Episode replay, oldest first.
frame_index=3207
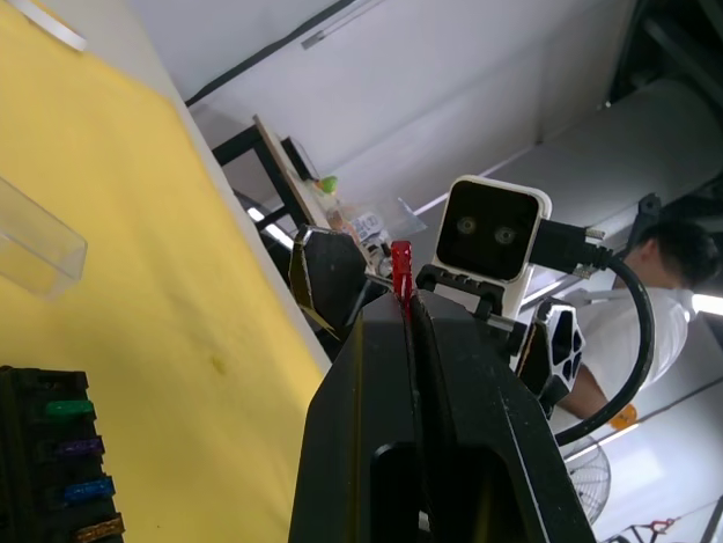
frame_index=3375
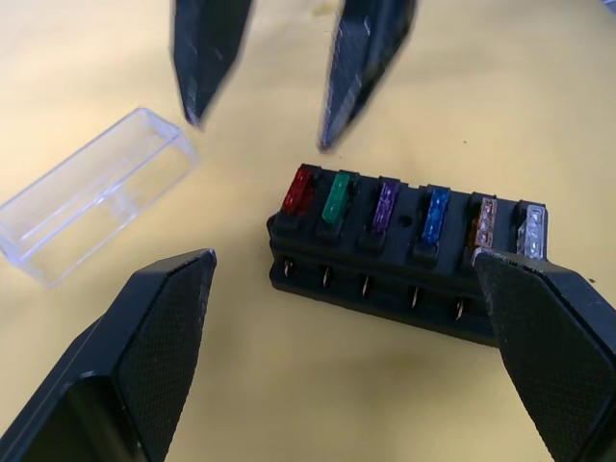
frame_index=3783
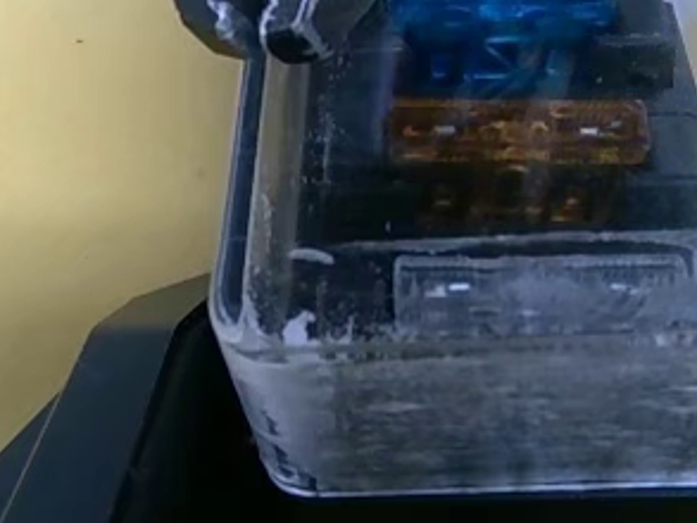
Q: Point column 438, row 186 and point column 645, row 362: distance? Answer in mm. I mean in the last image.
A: 20 millimeters
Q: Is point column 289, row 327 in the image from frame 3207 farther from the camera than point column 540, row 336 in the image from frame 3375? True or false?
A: True
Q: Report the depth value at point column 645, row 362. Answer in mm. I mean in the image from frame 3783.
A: 69 millimeters
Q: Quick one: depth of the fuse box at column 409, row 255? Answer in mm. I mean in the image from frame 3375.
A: 126 millimeters
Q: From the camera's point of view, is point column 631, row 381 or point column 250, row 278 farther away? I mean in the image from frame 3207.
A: Point column 250, row 278
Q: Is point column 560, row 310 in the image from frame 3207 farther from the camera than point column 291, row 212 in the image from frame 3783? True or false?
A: True
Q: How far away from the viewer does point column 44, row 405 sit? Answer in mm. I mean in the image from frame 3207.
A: 169 millimeters
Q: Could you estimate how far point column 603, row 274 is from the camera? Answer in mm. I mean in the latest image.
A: 69 millimeters
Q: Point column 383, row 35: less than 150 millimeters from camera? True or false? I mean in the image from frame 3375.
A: True
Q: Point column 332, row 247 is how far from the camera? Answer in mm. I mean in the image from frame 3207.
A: 183 millimeters
